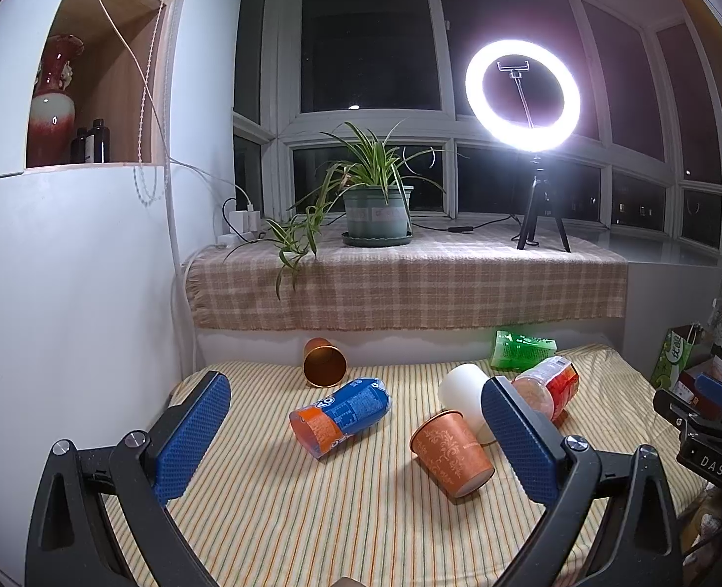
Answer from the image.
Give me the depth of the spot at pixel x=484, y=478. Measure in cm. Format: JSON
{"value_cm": 24.9}
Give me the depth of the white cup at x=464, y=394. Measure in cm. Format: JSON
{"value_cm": 34.4}
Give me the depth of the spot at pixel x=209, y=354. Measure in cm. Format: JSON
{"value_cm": 55.8}
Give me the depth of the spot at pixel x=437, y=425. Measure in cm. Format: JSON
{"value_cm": 29.1}
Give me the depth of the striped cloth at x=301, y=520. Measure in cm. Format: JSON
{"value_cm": 23.9}
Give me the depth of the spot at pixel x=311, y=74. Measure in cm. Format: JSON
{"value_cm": 100.6}
